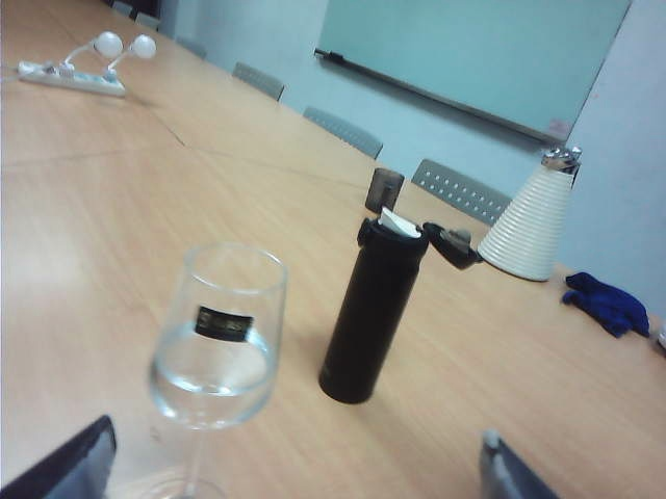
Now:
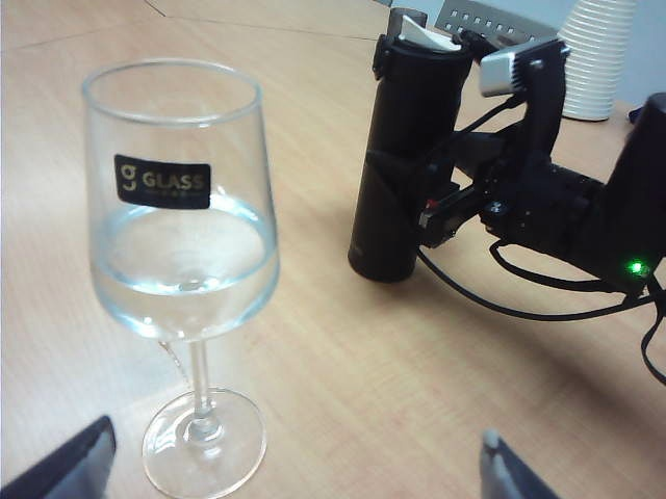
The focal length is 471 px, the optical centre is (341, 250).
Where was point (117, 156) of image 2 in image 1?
[201, 307]
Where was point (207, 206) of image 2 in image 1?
[242, 340]
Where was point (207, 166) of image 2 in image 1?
[251, 318]
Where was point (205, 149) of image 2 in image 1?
[252, 307]
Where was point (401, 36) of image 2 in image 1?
[379, 221]
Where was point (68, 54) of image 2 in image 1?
[98, 169]
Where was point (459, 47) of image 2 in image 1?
[420, 234]
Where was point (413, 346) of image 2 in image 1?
[362, 461]
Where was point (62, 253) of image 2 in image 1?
[79, 346]
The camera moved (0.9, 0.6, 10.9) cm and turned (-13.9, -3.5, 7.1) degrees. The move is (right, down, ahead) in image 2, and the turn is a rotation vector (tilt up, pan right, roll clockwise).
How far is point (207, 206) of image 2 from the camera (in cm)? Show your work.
Match in image 1: (242, 340)
Lens distortion: small
With the camera's turn undone = (242, 340) rotated by (13.9, 3.5, -7.1) degrees = (278, 234)
Shift in x = 278 - 207 = 71 px
Pixels from centre = 278 - 341 = -63 px
Depth = (focal length * move right - pixels from centre * move ahead) / shift = (471 * 0.9 - (-63) * 10.9) / 71 = (423.9 - (-686.7)) / 71 = 1110.6 / 71 = 15.6 cm
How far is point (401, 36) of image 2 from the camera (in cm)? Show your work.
Match in image 1: (379, 221)
Lens distortion: small
With the camera's turn undone = (379, 221) rotated by (13.9, 3.5, -7.1) degrees = (399, 95)
Shift in y = 95 - 36 = 59 px
Pixels from centre = 95 - 250 = -155 px
Depth = (focal length * move down - pixels from centre * move ahead) / shift = (471 * 0.6 - (-155) * 10.9) / 59 = (282.6 - (-1689.5)) / 59 = 1972.1 / 59 = 33.4 cm
